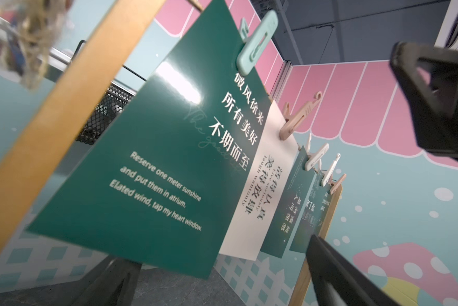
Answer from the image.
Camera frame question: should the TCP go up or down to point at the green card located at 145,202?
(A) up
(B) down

(A)

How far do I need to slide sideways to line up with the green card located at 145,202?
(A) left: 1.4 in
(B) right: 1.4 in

(A)

